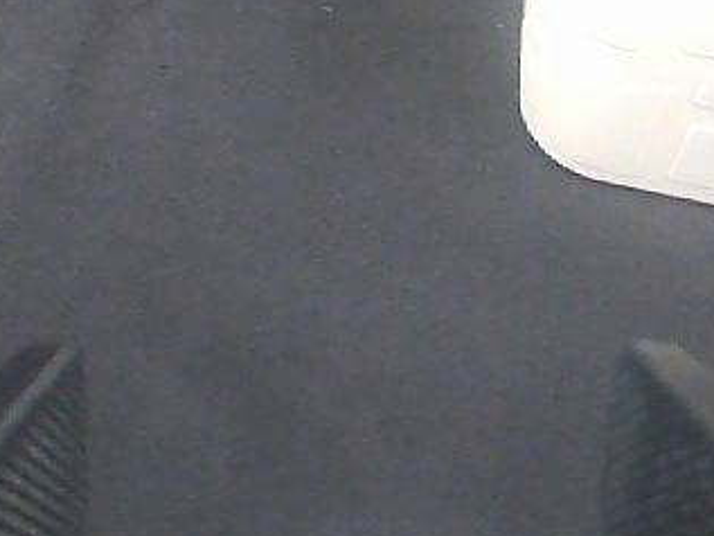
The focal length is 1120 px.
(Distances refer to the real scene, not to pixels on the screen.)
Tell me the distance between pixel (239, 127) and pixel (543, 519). 161 millimetres
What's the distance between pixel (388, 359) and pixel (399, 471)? 34 millimetres
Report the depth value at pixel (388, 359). 347 millimetres
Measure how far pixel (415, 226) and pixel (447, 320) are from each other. 34 millimetres
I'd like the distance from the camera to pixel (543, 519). 325 millimetres
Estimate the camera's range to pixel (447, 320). 352 millimetres
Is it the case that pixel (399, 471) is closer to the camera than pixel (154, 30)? yes
